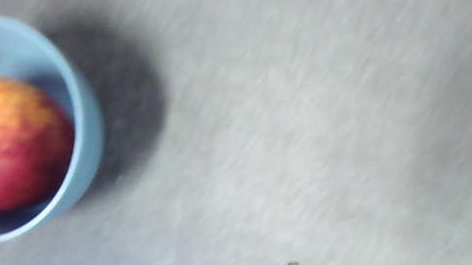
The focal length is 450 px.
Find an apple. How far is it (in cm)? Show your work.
Pixel: (16, 133)
Opposite edges: (16, 80), (16, 208)
Size in the image = 208 - 80 = 128 px
Real size ≈ 7.0 cm
Distance = focal length × real size / size in the image = 450 × 7.0 / 128 = 24.6 cm
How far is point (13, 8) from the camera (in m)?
0.30
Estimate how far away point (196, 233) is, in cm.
28.0
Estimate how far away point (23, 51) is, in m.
0.26
